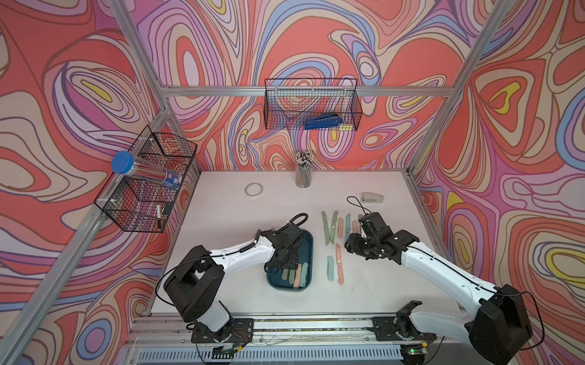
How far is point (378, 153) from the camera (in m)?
1.189
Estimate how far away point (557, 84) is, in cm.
56.6
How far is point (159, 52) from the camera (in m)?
0.811
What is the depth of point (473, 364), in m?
0.703
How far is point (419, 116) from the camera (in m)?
1.024
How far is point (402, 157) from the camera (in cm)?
122.3
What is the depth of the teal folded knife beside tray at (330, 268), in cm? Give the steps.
Opposite edges: (330, 255), (330, 281)
True size ≈ 9.8 cm
Apparent size = 281 − 255 = 26 px
Focal length ≈ 220 px
Distance = focal length × true size / apparent size = 220 × 9.8 / 26 = 82.9 cm
